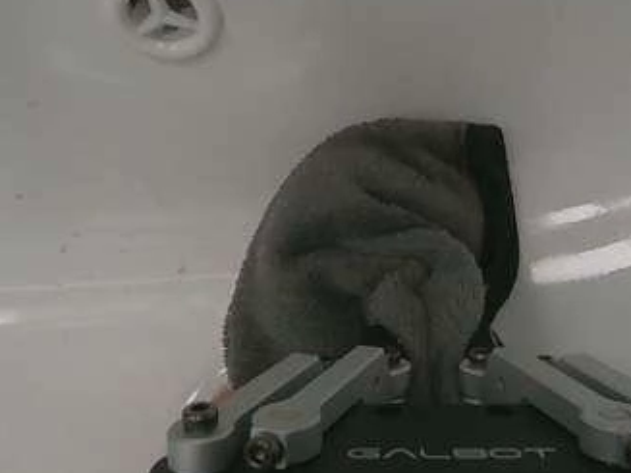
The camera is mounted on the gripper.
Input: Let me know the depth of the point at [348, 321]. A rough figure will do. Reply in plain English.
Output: 195 millimetres.
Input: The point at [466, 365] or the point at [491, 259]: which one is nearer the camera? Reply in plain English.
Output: The point at [466, 365] is in front.
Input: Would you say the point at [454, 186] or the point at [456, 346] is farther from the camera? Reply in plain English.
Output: Farther: the point at [454, 186]
